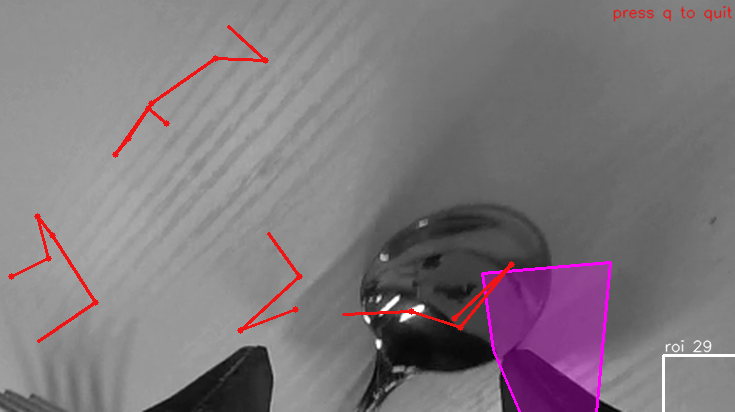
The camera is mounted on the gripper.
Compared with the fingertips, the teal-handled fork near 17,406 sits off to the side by 0.102 metres left.
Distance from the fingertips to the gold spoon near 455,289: 0.026 metres.
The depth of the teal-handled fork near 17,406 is 0.185 metres.
